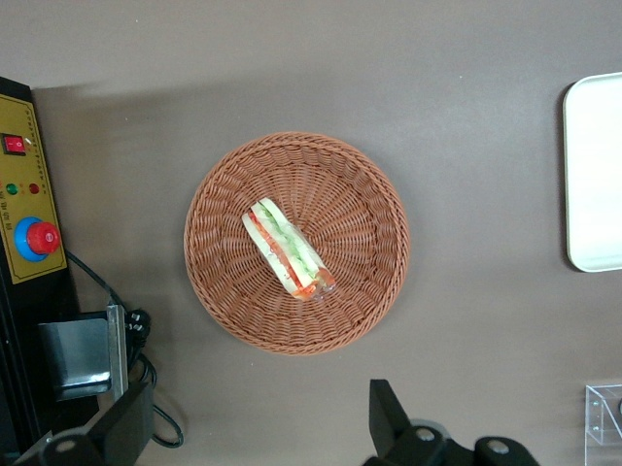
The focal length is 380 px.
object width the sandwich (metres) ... 0.052
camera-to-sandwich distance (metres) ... 0.449
